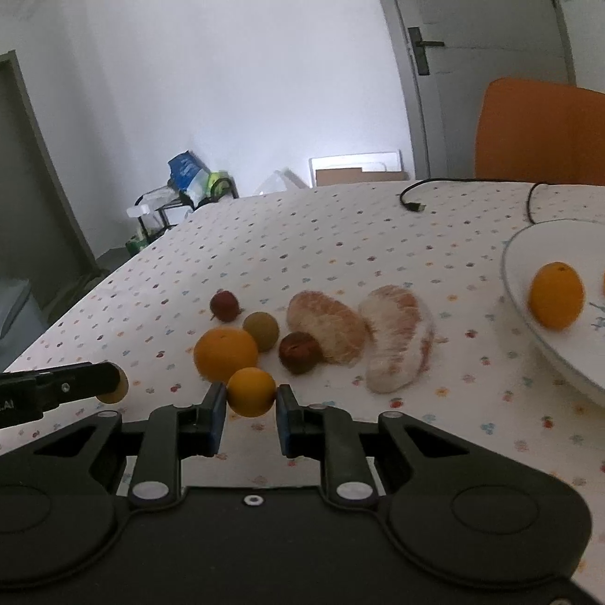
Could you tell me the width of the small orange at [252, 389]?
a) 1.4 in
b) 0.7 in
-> b
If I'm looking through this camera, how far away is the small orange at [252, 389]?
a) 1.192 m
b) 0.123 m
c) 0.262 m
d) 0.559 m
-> b
